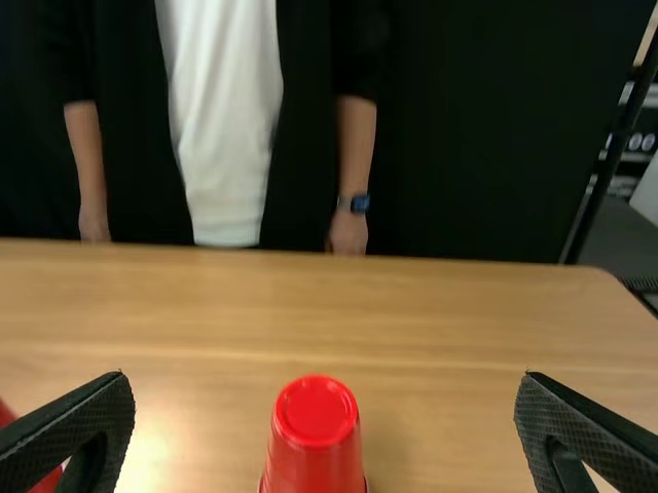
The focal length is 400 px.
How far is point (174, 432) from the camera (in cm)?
39.1
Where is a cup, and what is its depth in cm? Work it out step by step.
Location: (314, 447)
Edge pixels: (271, 434), (360, 434)
Apparent size = 360 - 271 = 89 px
Real size ~ 6.3 cm
Depth = focal length * real size / apparent size = 400 * 6.3 / 89 = 28.3 cm
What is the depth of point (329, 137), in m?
0.652
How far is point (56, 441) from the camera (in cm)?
7.0
